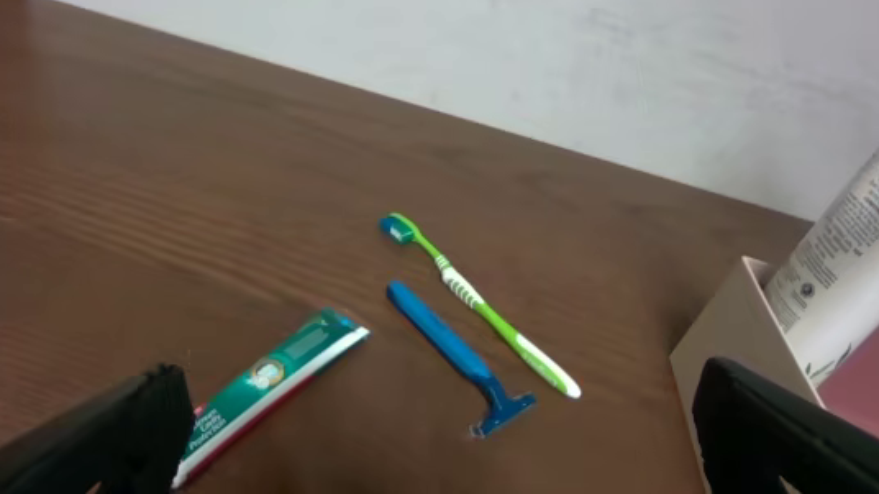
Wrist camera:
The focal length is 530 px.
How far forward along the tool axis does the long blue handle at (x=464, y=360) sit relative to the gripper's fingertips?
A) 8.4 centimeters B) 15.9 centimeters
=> B)
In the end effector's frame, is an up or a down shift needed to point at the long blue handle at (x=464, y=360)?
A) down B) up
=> A)
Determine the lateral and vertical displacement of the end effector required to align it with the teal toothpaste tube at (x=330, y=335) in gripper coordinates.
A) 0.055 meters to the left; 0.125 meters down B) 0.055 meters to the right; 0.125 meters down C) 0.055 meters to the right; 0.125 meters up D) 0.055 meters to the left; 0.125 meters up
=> A)
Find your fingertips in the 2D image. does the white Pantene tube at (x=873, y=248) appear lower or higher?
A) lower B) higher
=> B)
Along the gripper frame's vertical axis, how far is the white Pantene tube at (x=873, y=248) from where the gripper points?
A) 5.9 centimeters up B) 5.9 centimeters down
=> B)
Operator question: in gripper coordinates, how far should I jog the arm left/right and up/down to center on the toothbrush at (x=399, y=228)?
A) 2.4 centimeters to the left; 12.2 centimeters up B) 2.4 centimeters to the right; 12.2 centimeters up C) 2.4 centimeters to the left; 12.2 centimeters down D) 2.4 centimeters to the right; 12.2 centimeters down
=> C)
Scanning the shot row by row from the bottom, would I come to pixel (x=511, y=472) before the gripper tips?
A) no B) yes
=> B)
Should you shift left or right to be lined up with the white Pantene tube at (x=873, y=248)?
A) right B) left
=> A)
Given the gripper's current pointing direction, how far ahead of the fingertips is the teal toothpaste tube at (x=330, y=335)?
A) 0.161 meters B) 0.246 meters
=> A)
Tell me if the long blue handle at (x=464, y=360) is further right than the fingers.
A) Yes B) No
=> A)
